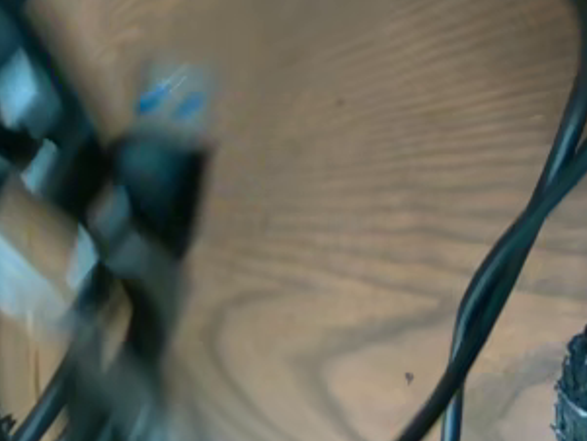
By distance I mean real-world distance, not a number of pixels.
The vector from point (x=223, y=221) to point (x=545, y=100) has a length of 21.2 centimetres.
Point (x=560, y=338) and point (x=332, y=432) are 12.8 centimetres apart.
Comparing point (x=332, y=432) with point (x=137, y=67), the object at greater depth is point (x=137, y=67).
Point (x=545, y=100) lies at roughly 18.2 centimetres from the camera.
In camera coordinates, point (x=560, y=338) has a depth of 18.4 centimetres.
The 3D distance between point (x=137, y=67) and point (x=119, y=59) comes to 4.5 centimetres.
